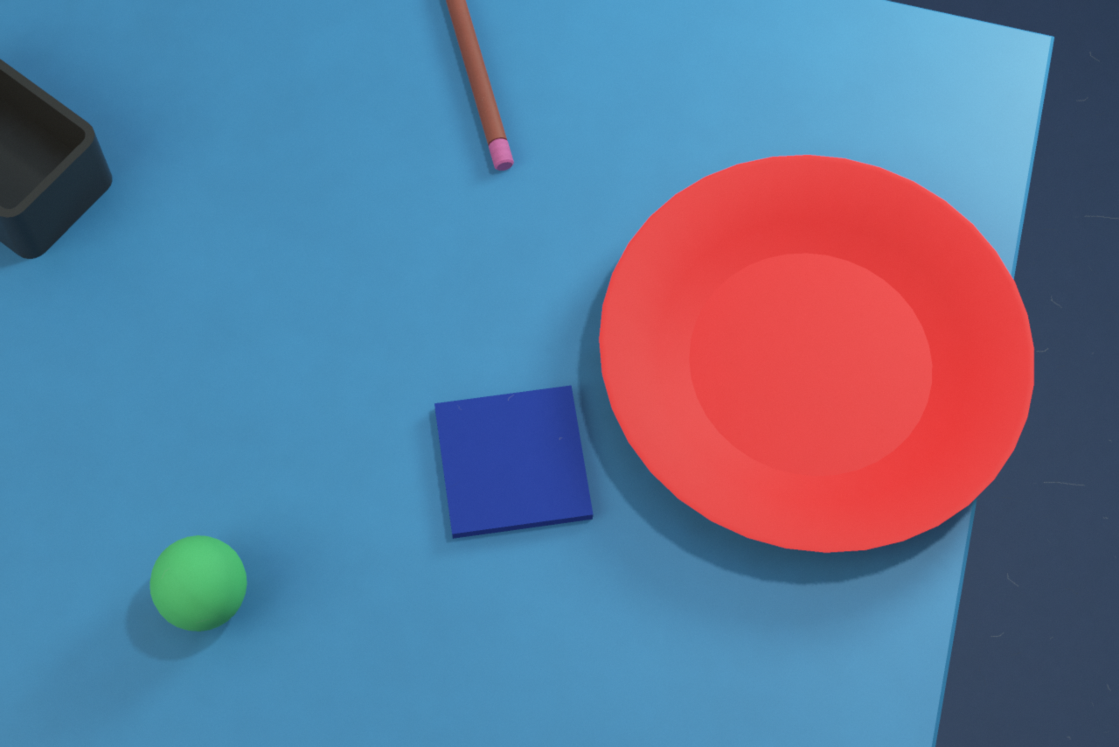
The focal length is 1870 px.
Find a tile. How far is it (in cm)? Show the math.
Location: (512, 462)
Edge pixels: (443, 471), (581, 451)
Span in the image = sqrt((581 - 443)^2 + (471 - 451)^2) = 139 px
Physical span: about 6.6 cm
Distance = focal length * physical span / span in the image = 1870 * 6.6 / 139 = 88.8 cm
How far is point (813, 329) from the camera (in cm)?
91.6
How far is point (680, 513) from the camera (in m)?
0.88
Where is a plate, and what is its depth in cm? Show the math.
Location: (816, 353)
Edge pixels: (615, 268), (1018, 438)
Span in the image = sqrt((1018 - 615)^2 + (438 - 268)^2) = 437 px
Physical span: about 20.6 cm
Distance = focal length * physical span / span in the image = 1870 * 20.6 / 437 = 88.2 cm
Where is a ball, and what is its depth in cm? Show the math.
Location: (198, 583)
Edge pixels: (176, 626), (219, 541)
Span in the image = sqrt((219 - 176)^2 + (626 - 541)^2) = 95 px
Physical span: about 4.2 cm
Distance = focal length * physical span / span in the image = 1870 * 4.2 / 95 = 82.7 cm
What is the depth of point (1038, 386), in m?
1.69
